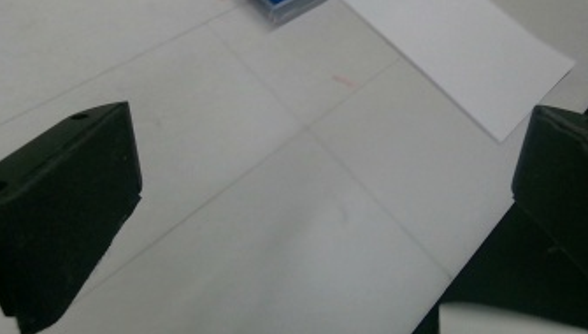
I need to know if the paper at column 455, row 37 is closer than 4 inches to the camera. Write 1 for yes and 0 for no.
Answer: 0
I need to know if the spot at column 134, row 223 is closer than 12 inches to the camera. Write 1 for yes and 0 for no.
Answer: 1
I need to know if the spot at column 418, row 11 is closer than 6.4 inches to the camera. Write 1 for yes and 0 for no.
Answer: 0
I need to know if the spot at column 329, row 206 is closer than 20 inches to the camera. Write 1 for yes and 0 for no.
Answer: 1
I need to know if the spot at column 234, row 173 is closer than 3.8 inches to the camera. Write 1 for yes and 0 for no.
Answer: 0
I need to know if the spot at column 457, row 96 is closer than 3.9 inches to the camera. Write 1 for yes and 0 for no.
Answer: 0
